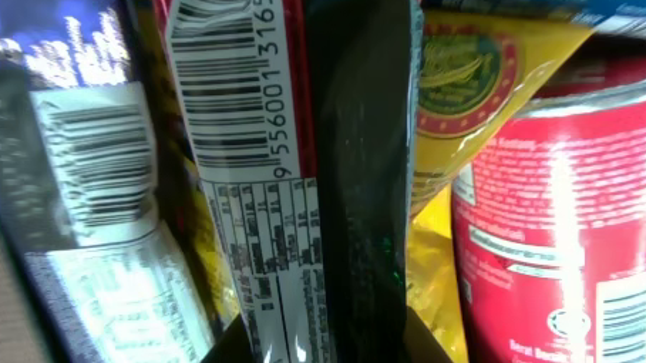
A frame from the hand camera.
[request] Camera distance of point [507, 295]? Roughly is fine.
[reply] Approximately 14 cm
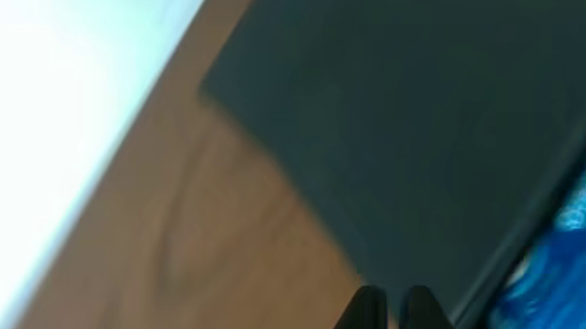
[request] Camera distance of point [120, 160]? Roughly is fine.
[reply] Approximately 43 cm
